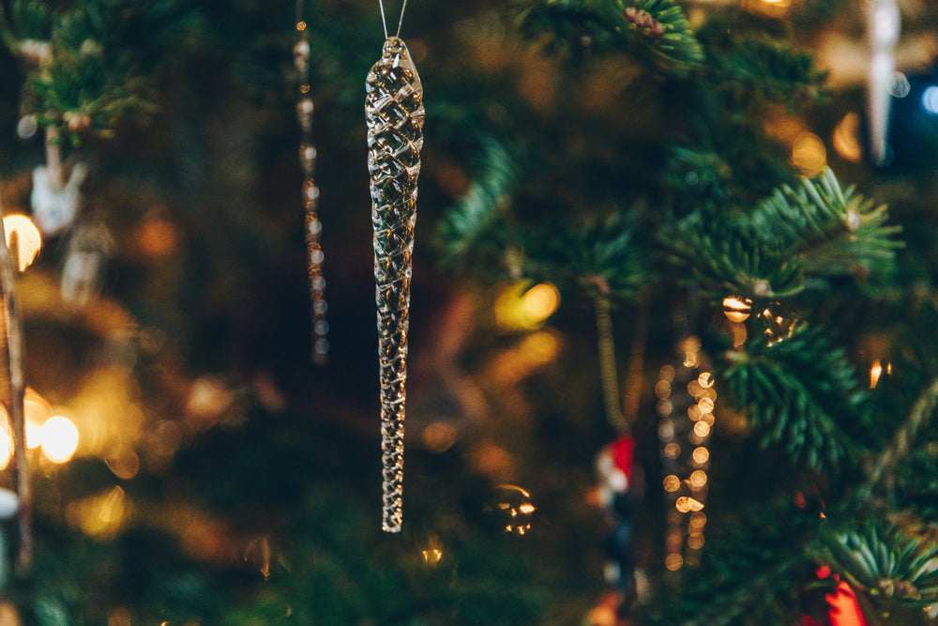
Question: The santa figure ornament at (x=618, y=515), length end to end? Use a full sentence.
Answer: A ruler laid along the santa figure ornament at (x=618, y=515) would read about 2.8 inches.

Question: Figure out the length of the glass icicle ornament at (x=395, y=243). Use a full sentence.
Answer: The longest visible dimension of the glass icicle ornament at (x=395, y=243) is 5.7 inches.

Question: Report the point-to-point distance between the white ornament at (x=55, y=199) and the glass icicle ornament at (x=395, y=243). Use a full sentence.
Answer: The distance of the white ornament at (x=55, y=199) from the glass icicle ornament at (x=395, y=243) is about 6.0 inches.

Question: Can you tell how far the white ornament at (x=55, y=199) is from the camera? Use a full sentence.
Answer: From the viewpoint of this photo, the white ornament at (x=55, y=199) is 10.8 inches away.

